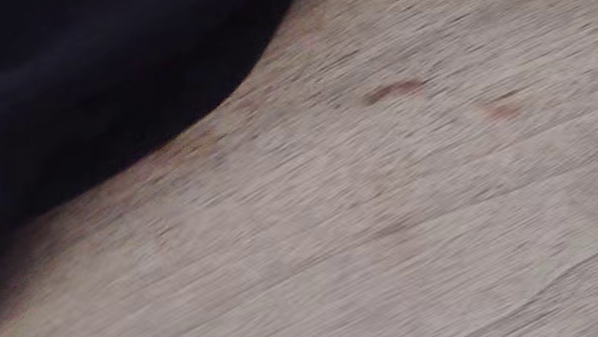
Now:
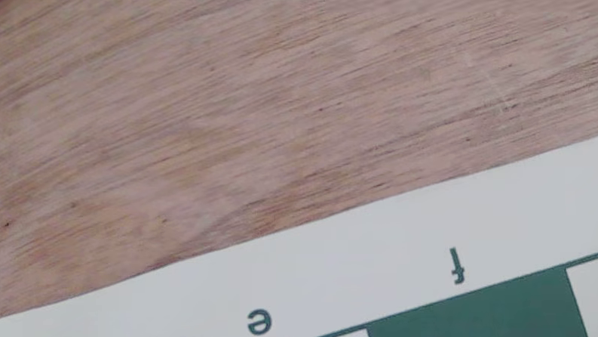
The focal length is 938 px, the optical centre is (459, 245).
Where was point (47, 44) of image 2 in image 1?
out of view
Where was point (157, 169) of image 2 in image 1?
out of view
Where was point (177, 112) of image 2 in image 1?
out of view
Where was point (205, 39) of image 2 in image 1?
out of view
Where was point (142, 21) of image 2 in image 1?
out of view
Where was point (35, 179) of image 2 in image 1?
out of view
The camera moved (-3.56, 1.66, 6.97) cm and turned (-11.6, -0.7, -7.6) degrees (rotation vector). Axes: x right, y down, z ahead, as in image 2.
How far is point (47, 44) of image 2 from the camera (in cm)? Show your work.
Match in image 1: out of view, so can't triangulate
Estimated depth ≈ 19.3 cm
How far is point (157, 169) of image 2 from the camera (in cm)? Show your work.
Match in image 1: out of view, so can't triangulate
Estimated depth ≈ 18.1 cm
